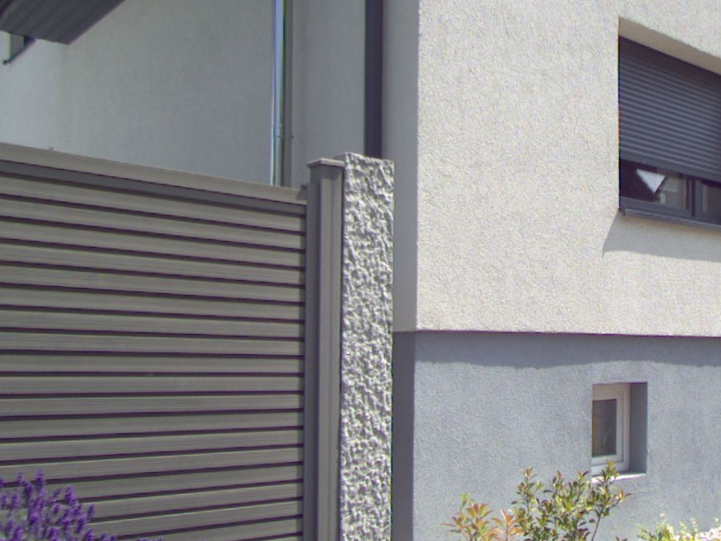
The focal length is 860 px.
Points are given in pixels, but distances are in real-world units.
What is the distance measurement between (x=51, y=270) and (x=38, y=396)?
1.27 ft

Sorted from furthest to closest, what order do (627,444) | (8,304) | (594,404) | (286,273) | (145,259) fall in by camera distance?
(627,444) → (594,404) → (286,273) → (145,259) → (8,304)

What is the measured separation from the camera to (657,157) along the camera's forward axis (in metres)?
6.04

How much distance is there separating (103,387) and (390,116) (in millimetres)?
2379

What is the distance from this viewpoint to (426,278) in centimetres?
452

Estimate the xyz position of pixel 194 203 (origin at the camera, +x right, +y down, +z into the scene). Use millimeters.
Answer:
(-577, -226, 3205)

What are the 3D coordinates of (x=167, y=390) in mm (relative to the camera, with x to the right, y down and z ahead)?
(-660, 406, 3112)

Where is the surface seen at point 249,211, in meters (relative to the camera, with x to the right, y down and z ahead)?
(-0.40, -0.21, 3.33)

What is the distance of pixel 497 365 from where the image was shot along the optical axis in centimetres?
478

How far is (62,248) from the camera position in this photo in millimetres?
2957

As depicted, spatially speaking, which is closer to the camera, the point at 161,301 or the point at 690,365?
the point at 161,301

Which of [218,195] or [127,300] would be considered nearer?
[127,300]

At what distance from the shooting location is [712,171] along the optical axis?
648 cm

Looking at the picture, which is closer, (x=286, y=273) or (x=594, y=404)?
(x=286, y=273)

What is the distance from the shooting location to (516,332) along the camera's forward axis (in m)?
4.90

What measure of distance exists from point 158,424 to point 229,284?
544 mm

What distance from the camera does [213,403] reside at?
3.20 m

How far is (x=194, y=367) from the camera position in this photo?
10.4 feet

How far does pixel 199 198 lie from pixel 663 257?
359cm

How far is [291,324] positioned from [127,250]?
2.16 feet

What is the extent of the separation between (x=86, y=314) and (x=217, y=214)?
0.58 m

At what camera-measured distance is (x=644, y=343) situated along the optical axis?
218 inches

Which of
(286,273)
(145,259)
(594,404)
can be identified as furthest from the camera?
(594,404)
